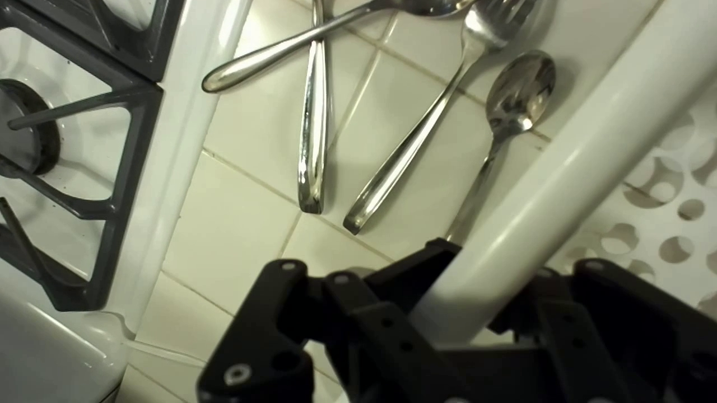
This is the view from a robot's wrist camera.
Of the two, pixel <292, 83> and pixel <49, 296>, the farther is pixel <49, 296>.
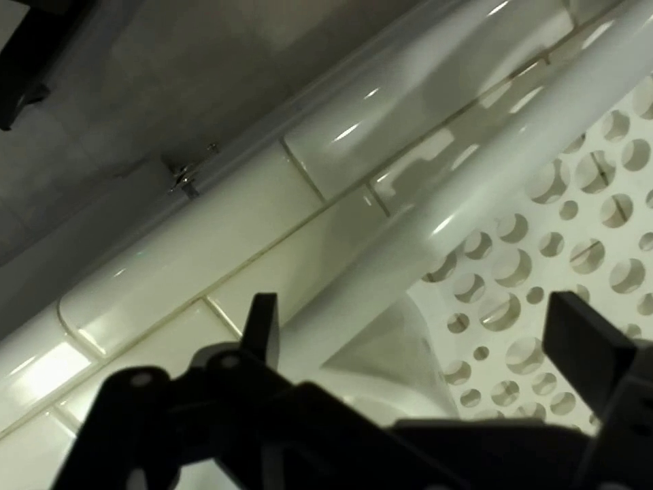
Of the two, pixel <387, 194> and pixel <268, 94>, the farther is pixel <268, 94>.
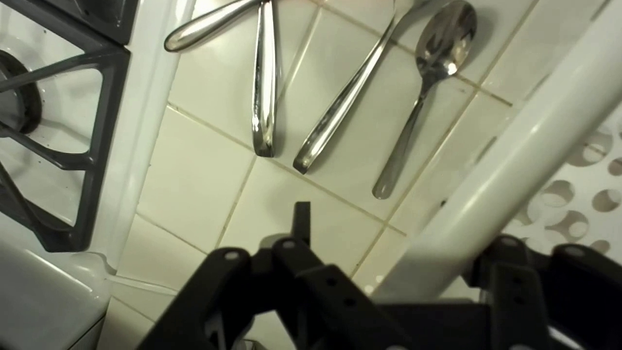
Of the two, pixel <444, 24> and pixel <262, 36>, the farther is pixel <262, 36>.
